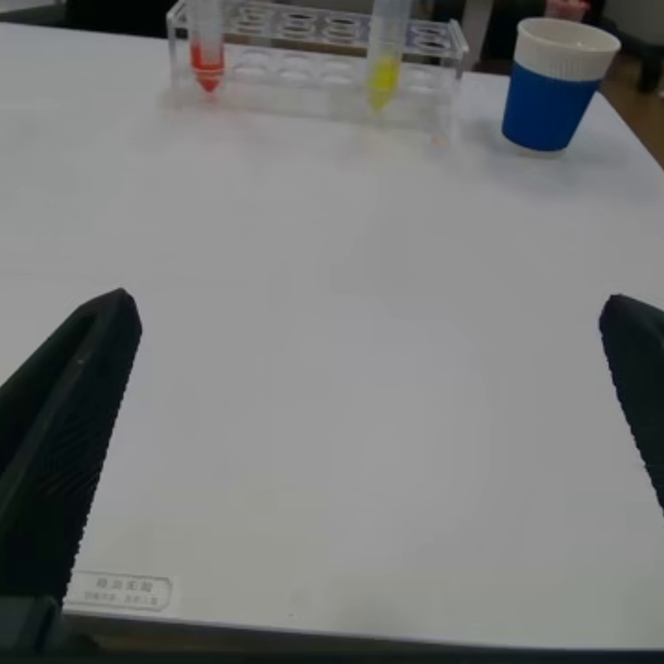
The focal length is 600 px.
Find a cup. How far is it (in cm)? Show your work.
Pixel: (565, 52)
Opposite edges: (511, 79), (595, 94)
Span in pixels = √((595 − 511)² + (94 − 79)²) = 85 px
Real span ≈ 6.4 cm
Depth = focal length × real span ÷ span in pixels = 600 × 6.4 ÷ 85 = 45.2 cm
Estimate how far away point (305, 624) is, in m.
0.21
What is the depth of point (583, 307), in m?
0.36
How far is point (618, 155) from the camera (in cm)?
51.3
